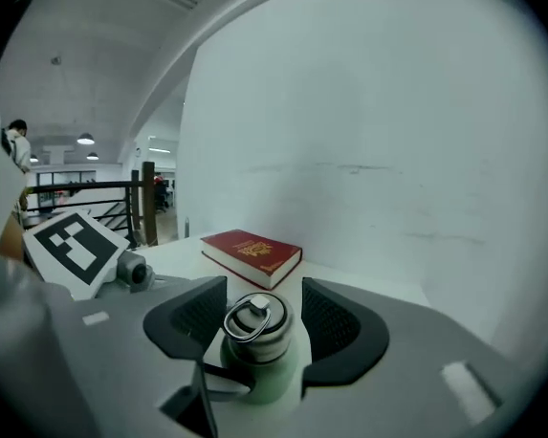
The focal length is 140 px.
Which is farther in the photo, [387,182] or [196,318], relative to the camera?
[387,182]

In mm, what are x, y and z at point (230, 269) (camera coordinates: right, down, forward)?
(-112, 133, 361)

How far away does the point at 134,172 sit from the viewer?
1857 millimetres

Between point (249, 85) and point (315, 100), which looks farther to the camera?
point (249, 85)

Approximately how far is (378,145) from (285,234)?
35.9cm

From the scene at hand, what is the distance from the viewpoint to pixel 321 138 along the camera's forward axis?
35.4cm

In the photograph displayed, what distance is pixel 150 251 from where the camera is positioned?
0.381 metres

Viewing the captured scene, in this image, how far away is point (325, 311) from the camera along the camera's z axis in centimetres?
6.9

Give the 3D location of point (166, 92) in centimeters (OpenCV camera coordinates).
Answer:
(-130.0, -153.7, 111.7)

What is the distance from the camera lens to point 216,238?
0.444m

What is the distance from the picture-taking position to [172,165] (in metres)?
4.017

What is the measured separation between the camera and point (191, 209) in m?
0.737

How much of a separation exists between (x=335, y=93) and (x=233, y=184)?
1.510ft

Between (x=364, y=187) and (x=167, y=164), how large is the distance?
5.478 m

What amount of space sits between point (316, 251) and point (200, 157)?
677 millimetres

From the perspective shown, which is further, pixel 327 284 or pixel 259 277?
pixel 259 277

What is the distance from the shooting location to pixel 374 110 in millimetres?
270

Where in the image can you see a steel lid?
(258, 321)
